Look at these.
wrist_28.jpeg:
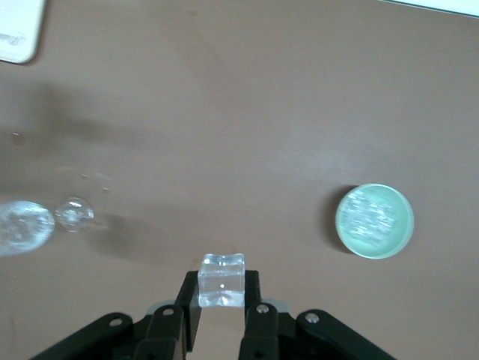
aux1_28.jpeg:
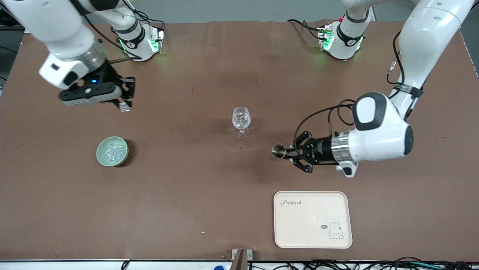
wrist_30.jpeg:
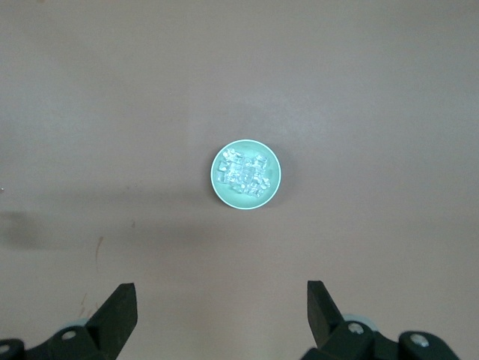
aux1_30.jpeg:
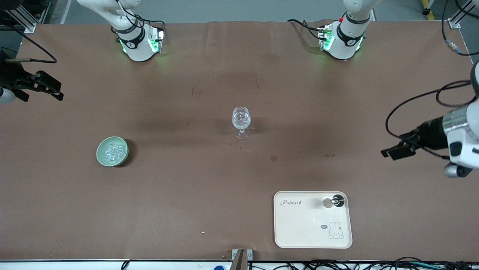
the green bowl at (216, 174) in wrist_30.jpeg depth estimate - 57.7cm.
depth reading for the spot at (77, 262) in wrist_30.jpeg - 62.4cm.
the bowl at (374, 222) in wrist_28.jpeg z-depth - 54.9cm.
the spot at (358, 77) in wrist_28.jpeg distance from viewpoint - 56.9cm.
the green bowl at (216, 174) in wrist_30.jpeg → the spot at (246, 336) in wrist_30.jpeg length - 37.9cm.
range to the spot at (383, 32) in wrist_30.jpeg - 58.4cm.
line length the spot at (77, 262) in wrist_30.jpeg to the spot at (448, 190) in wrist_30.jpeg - 82.1cm.
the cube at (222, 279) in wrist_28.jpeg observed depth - 14.5cm.
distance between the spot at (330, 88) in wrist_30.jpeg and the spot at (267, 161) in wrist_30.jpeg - 20.1cm.
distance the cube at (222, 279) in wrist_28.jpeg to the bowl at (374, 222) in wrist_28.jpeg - 48.3cm.
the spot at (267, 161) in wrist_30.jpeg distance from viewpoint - 58.5cm.
